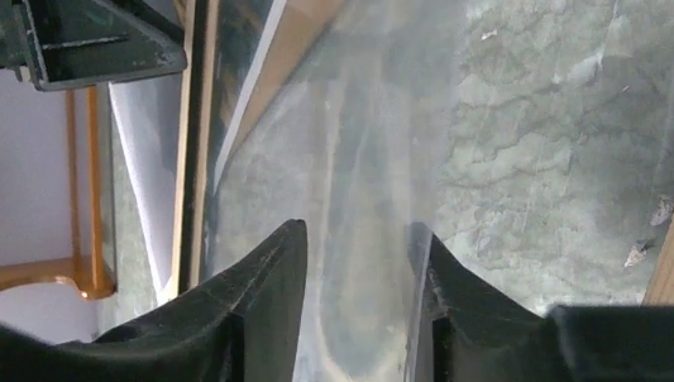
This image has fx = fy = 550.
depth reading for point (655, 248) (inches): 5.5
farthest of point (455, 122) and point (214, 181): point (214, 181)
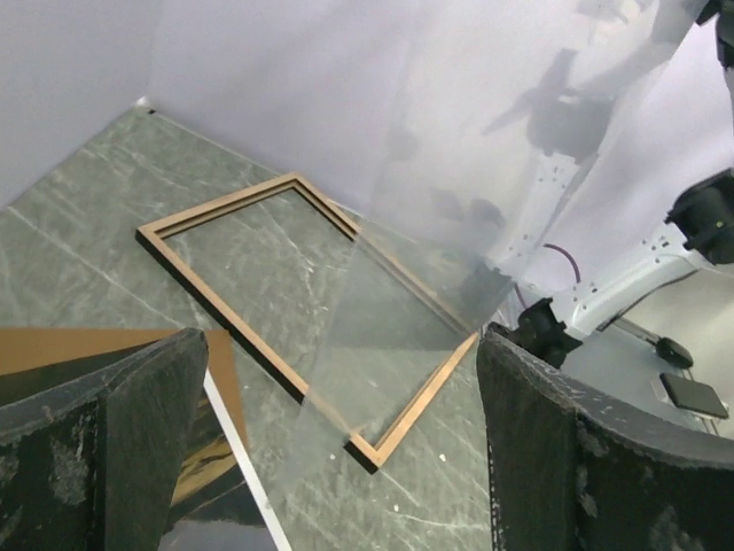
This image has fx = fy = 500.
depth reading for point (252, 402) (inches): 23.0
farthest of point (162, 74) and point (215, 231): point (162, 74)
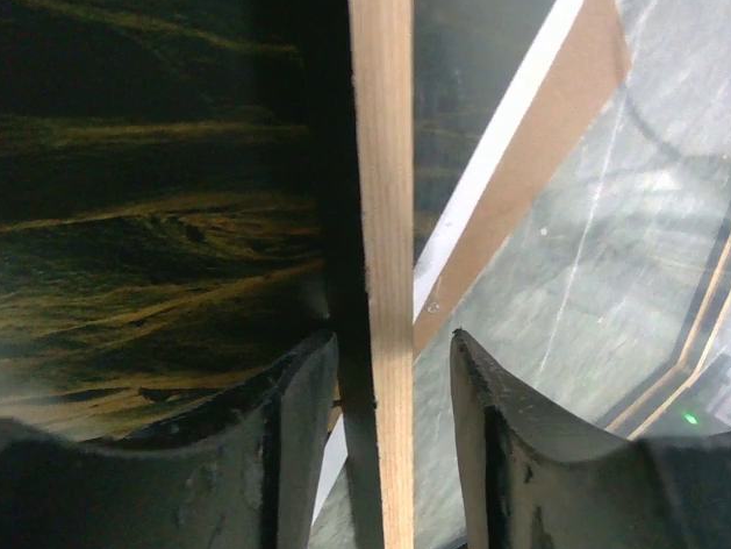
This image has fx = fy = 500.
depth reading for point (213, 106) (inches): 4.1
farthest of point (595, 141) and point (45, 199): point (595, 141)
